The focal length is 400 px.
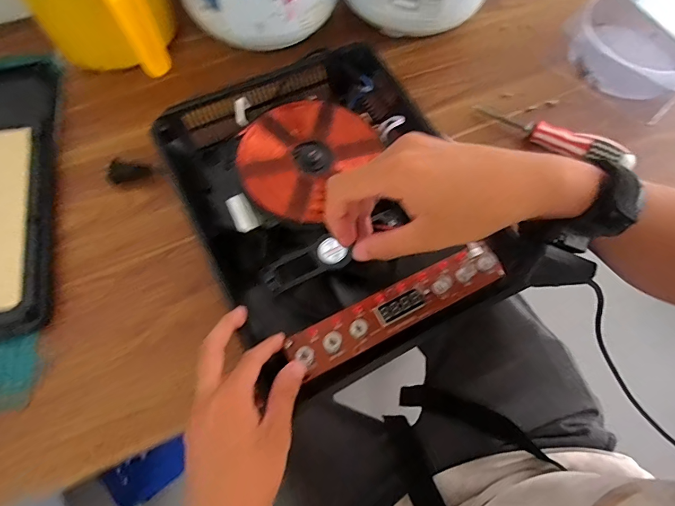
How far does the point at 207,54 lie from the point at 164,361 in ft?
1.315

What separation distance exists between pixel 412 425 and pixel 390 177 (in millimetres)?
417

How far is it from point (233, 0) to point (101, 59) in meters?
0.184

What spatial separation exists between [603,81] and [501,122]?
17.0 cm

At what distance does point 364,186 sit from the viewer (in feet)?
0.802

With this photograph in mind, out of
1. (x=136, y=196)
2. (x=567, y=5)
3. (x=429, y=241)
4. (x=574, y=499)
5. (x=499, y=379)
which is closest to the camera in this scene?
(x=429, y=241)

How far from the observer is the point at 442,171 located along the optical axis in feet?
0.748

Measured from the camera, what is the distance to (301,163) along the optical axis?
407 mm

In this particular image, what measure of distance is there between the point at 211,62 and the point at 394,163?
0.415 metres

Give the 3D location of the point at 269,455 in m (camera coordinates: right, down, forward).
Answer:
(-0.045, 0.135, 0.266)

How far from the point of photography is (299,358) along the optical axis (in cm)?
31.7

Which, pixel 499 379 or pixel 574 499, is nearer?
pixel 574 499

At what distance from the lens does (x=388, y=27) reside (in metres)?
0.543

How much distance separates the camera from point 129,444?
0.343m

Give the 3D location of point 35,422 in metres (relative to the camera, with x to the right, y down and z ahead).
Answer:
(-0.262, 0.147, 0.347)

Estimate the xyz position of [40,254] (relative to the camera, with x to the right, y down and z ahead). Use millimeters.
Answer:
(-300, 2, 404)

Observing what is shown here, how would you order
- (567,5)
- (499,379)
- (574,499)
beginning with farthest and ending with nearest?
(567,5) → (499,379) → (574,499)

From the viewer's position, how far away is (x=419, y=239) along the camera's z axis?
25.5 centimetres

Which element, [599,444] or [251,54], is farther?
[251,54]

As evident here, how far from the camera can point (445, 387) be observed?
0.527 meters

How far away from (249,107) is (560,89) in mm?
407

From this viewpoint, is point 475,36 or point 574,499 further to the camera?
point 475,36

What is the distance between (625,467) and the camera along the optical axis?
441 mm
